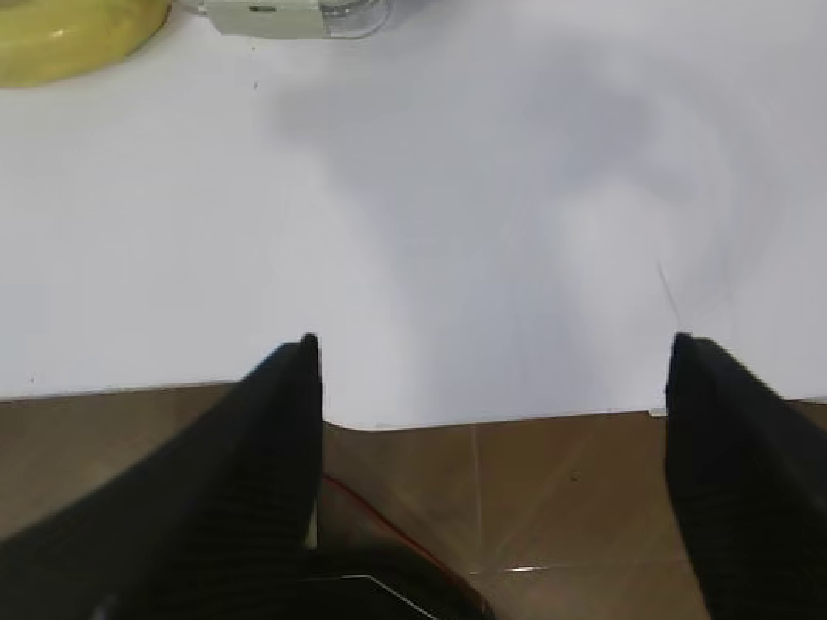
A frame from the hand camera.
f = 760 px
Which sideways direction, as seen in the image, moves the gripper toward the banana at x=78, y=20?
Left.
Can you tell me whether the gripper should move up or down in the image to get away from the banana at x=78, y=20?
Down.
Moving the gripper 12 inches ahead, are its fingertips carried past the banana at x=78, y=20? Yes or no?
Yes.
